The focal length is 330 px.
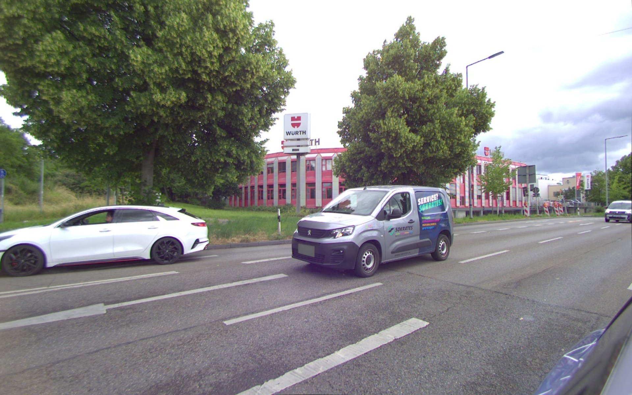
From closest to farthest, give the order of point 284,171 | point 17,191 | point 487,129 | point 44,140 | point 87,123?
point 87,123
point 44,140
point 487,129
point 17,191
point 284,171

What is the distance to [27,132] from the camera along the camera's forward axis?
10.3 meters

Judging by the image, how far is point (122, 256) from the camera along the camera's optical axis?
7388mm

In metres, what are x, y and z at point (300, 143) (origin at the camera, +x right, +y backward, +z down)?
(-0.95, -26.95, -4.03)

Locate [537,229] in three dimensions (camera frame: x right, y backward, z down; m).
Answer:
(11.24, -16.24, 1.72)

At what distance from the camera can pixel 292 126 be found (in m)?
27.2

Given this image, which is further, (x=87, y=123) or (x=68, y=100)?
(x=87, y=123)

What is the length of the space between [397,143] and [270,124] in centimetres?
697

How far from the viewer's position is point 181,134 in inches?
413

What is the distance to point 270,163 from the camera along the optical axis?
44.2m

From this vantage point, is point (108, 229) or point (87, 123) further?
point (87, 123)

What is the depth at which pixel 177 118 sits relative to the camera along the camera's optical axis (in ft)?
31.1

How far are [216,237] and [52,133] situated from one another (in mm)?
5992

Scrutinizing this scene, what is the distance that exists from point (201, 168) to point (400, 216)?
27.5 ft

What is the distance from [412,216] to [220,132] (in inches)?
282

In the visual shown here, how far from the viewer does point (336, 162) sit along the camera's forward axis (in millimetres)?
21139

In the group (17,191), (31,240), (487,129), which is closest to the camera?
(31,240)

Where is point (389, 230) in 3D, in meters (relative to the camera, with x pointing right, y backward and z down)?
(1.57, -6.65, 0.72)

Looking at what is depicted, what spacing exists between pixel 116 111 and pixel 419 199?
9529 millimetres

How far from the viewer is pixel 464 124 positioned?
55.1ft

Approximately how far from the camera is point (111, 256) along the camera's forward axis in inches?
286

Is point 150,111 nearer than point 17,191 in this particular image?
Yes

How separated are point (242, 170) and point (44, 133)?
21.1 ft
